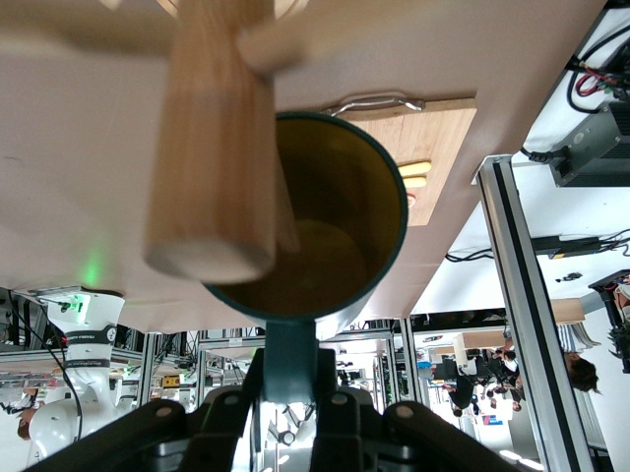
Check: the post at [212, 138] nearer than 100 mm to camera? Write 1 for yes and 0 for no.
1
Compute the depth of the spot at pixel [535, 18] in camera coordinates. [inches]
13.9 in
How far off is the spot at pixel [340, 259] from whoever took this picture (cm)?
20.5 cm
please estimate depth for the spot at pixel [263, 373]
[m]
0.135 m
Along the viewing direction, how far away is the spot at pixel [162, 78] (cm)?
39.4 cm
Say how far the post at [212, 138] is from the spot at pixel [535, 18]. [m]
0.405 m
